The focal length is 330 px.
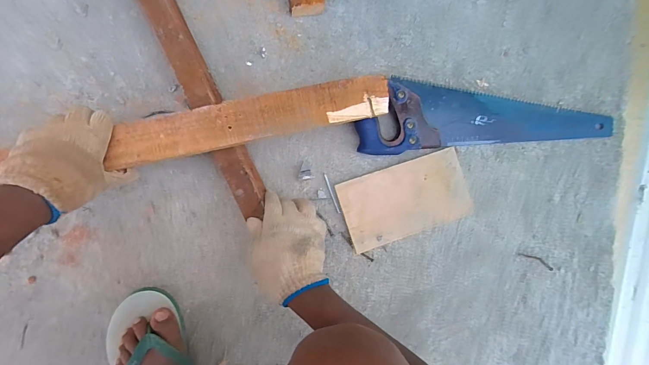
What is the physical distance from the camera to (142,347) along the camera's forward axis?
49.8cm

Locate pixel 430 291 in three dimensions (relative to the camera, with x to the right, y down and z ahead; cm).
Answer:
(18.9, 19.5, 59.1)

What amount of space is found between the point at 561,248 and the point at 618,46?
393 millimetres

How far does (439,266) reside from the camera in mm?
592

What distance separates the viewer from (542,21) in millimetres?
610

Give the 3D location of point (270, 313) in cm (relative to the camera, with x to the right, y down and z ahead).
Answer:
(-8.8, 21.5, 54.3)

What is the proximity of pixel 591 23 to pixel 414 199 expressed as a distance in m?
0.469

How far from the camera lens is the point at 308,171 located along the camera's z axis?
55.9 centimetres

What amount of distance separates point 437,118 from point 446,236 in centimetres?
21.4

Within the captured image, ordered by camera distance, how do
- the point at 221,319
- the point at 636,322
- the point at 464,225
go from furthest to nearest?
1. the point at 636,322
2. the point at 464,225
3. the point at 221,319

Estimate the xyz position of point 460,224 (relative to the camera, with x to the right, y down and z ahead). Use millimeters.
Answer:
(247, 76, 598)

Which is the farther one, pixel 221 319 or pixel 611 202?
pixel 611 202

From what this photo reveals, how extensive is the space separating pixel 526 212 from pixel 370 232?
30.7 cm

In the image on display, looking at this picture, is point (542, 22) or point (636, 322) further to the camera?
point (636, 322)

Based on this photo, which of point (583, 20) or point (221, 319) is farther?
point (583, 20)

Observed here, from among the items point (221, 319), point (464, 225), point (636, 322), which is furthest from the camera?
point (636, 322)

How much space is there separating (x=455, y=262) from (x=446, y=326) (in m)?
0.117

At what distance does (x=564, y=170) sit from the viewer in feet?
2.050

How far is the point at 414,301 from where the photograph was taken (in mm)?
588

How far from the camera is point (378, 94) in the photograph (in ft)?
1.545

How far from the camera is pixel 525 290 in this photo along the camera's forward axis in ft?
2.009

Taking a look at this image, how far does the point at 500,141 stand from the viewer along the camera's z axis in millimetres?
612

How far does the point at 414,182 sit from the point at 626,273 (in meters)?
2.122
